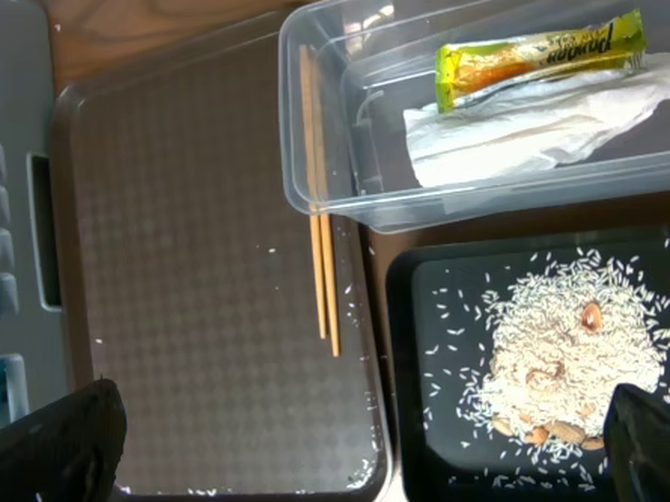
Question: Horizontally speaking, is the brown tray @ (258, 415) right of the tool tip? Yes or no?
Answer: No

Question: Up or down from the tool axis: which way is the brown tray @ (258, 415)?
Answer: Down

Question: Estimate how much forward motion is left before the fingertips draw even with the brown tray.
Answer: 9.4 inches

